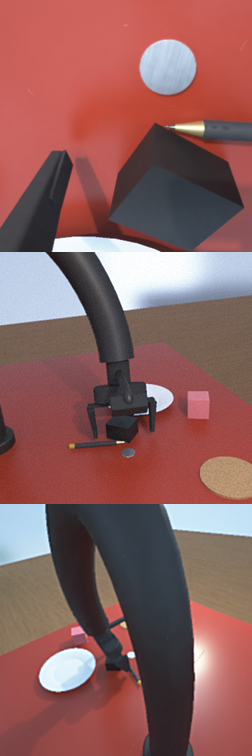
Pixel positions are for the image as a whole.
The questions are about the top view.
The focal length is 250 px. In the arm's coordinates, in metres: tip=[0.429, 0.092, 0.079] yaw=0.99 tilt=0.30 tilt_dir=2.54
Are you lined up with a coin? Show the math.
Coin: pixel (167, 67)
Going straight down, the gripper lands at: (169, 143)
Gap right in the picture ≈ -0.001 m
Gap up in the picture ≈ 0.044 m
Picture right, in the arm's axes = (cos(yaw), sin(yaw)) = (cos(0.99), sin(0.99)) = (0.549, 0.836)
Picture up, in the arm's axes = (-sin(yaw), cos(yaw)) = (-0.836, 0.549)
Move = gap right · picture right + gap up · picture up = -0.001 · (0.549, 0.836) + 0.044 · (-0.836, 0.549) = (-0.037, 0.023) m
Target = tip + move = (0.429, 0.092) + (-0.037, 0.023) = (0.392, 0.115) m
Length of the move = √((-0.037)² + 0.023²) = 0.044 m
Lined up (within 0.02 m)? 0.044 ≥ 0.02, so no
